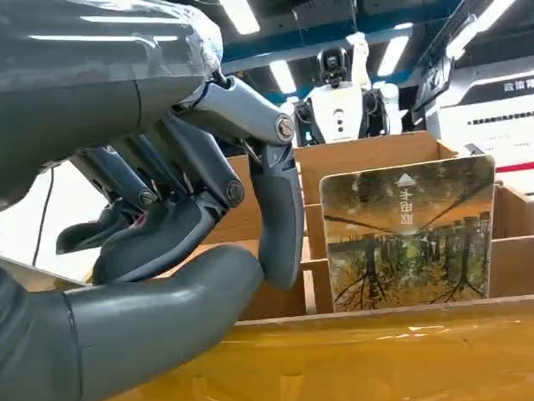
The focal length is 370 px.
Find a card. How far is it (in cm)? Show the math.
Location: (406, 235)
Opposite edges: (325, 243), (491, 225)
Size in pixels = sqrt((491 - 325)^2 + (243 - 225)^2) = 167 px
Real size: about 4.2 cm
Depth = focal length * real size / size in pixels = 370 * 4.2 / 167 = 9.3 cm
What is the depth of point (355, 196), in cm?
9.6
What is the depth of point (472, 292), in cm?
10.1
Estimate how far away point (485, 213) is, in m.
0.092
